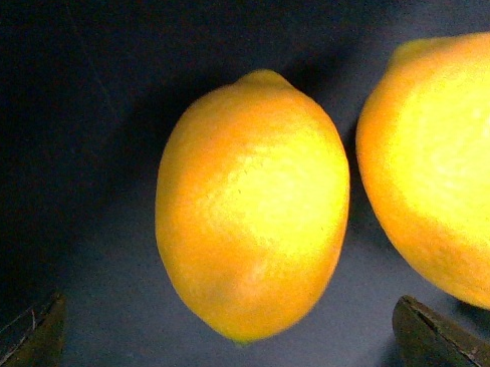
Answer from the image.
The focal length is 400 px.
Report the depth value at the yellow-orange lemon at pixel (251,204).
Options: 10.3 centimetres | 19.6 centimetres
10.3 centimetres
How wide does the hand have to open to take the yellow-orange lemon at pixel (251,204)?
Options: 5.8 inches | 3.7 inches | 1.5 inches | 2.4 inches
2.4 inches
